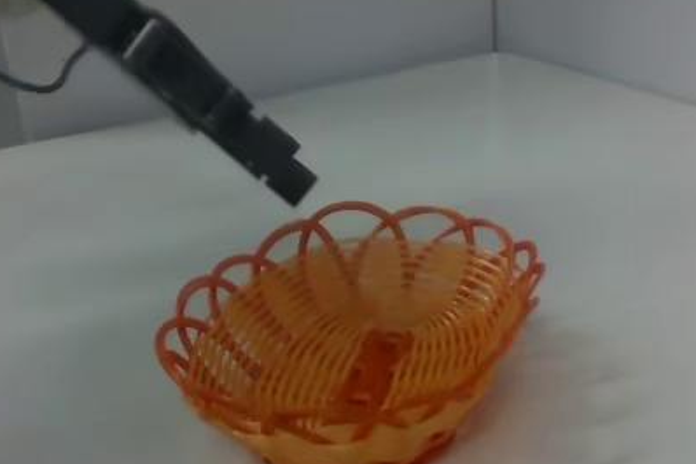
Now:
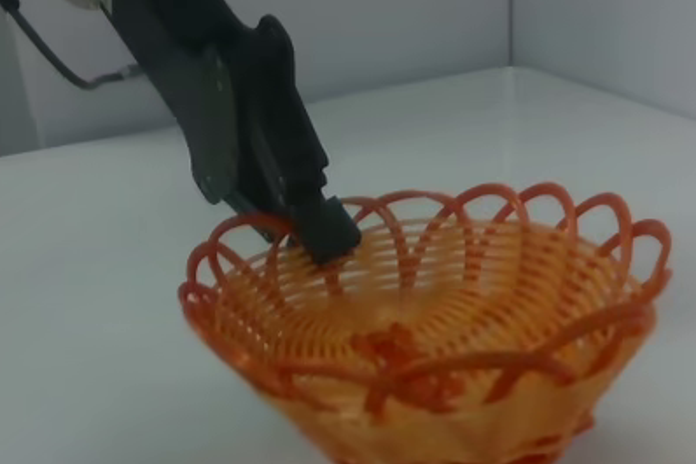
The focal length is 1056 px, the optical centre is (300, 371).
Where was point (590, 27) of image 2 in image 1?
[573, 11]
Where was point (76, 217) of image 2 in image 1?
[66, 208]
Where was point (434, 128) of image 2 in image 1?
[421, 114]
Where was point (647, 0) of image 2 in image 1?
out of view
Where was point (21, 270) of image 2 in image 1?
[13, 260]
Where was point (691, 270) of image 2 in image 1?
[680, 245]
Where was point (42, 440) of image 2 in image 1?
[40, 424]
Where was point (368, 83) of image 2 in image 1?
[353, 71]
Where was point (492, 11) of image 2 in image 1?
out of view
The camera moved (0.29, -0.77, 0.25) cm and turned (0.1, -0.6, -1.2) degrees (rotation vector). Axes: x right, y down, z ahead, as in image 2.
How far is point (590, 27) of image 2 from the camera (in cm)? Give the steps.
Same point in image 1: (573, 11)
Lens distortion: small
With the camera's turn undone = (573, 11) rotated by (-0.1, 0.6, 1.2) degrees = (592, 18)
Parallax in y = 18 − 27 = -9 px, too small to triangulate
Estimated depth ≈ 76.1 cm
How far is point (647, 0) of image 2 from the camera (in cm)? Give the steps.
Same point in image 1: out of view, so can't triangulate
Estimated depth ≈ 69.6 cm
